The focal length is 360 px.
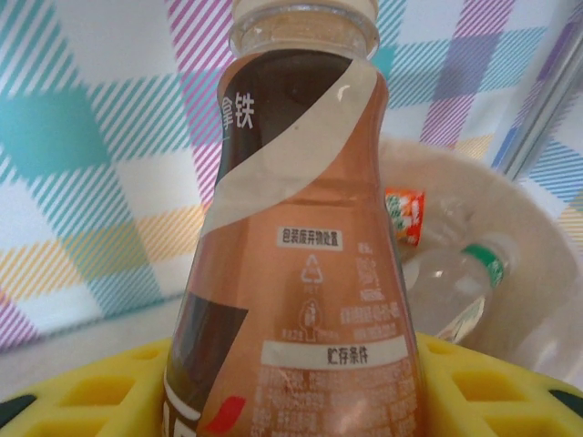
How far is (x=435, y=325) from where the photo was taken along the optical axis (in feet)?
0.793

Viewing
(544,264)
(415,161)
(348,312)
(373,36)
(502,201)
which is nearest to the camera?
(348,312)

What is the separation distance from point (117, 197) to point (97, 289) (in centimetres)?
16.3

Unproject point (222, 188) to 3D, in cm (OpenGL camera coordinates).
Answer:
(-1.3, 0.6, -7.4)

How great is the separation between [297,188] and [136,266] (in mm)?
489

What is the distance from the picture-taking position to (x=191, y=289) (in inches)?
2.79

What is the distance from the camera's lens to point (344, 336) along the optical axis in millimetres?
60

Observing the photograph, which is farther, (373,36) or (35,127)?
(35,127)

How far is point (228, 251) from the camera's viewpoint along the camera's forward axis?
2.63 inches

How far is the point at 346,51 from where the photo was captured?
0.258ft

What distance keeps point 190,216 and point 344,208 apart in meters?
0.437

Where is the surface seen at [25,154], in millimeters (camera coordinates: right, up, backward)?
(-257, 64, -349)

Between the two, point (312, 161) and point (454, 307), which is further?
point (454, 307)

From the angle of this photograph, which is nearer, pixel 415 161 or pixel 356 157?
pixel 356 157

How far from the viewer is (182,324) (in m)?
0.069

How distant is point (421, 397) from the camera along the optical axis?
0.069 metres

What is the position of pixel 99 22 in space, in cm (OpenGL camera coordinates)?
(-15.9, 16.8, -30.1)

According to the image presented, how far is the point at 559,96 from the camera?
1.922 ft

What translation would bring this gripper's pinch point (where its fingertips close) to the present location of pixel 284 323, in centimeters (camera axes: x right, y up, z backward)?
(-0.1, 1.8, 3.3)

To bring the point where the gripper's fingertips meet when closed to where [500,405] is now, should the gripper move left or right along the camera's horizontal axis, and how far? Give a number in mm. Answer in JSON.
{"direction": "right", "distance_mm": 34}

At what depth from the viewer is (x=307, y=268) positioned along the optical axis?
6.3cm

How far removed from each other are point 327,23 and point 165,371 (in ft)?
0.269

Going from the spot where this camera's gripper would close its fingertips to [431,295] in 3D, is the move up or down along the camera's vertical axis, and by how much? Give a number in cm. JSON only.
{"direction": "down", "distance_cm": 2.0}

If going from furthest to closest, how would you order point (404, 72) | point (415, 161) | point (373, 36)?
point (404, 72) → point (415, 161) → point (373, 36)

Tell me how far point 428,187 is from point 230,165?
1.095 feet

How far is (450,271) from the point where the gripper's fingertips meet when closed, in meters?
0.225

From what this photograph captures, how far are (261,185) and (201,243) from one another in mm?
18
